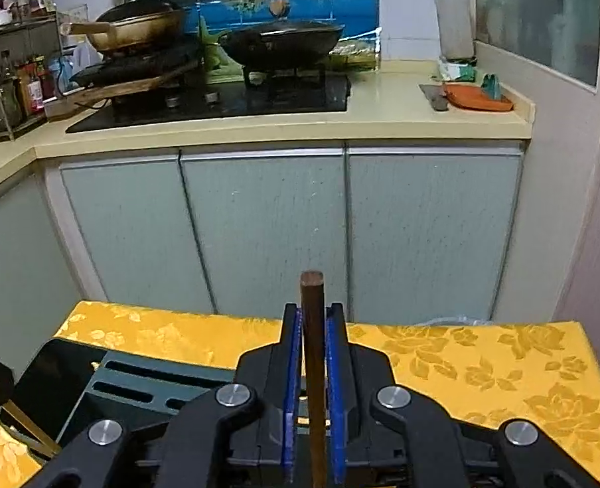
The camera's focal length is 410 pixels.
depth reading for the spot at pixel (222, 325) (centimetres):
47
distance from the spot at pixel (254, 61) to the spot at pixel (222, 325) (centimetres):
70
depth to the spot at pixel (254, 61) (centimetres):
92
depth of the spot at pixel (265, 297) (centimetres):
106
